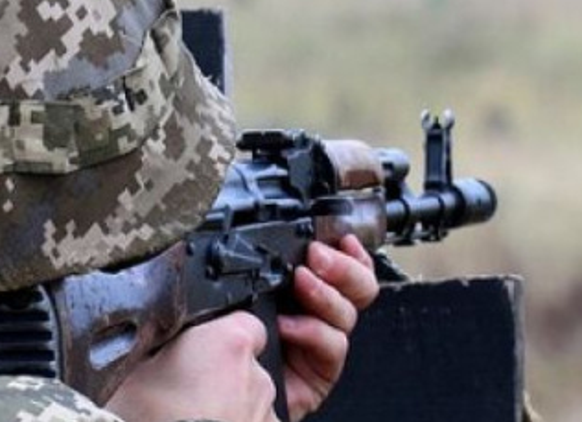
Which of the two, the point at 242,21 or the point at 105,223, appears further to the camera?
the point at 242,21

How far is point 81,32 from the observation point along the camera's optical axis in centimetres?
197

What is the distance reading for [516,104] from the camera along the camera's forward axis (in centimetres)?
1621

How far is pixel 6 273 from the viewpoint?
1.97m

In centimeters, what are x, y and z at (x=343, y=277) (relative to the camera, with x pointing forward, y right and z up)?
(296, 7, -9)

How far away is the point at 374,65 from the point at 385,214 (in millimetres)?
14913

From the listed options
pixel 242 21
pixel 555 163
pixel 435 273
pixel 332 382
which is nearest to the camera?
pixel 332 382

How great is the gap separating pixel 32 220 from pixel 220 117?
0.94 feet

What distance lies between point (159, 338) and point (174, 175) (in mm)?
324

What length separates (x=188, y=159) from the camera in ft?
6.95

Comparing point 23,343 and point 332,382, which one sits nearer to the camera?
point 23,343

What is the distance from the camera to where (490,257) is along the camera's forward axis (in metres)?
11.2

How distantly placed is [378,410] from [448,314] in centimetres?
18

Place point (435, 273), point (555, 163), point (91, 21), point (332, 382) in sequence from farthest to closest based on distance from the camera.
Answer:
point (555, 163) > point (435, 273) > point (332, 382) > point (91, 21)

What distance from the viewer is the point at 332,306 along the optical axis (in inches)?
115

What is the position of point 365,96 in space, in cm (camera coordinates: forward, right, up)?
(1625, 52, 80)

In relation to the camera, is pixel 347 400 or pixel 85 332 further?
pixel 347 400

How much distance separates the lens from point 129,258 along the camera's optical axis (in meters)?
2.08

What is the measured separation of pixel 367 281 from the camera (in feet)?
9.90

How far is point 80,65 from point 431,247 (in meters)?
8.56

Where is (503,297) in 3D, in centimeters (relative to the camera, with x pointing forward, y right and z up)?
(325, 30, -12)

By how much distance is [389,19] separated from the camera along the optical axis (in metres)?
20.8
